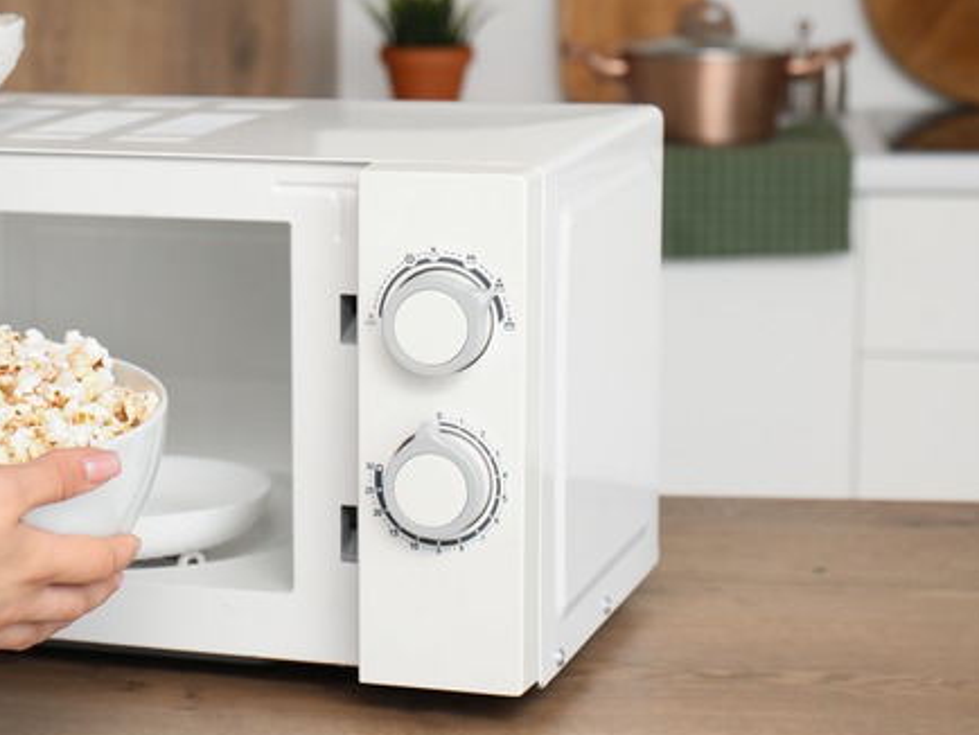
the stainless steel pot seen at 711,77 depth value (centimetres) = 325
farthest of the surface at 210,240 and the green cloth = green cloth
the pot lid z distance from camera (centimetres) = 338
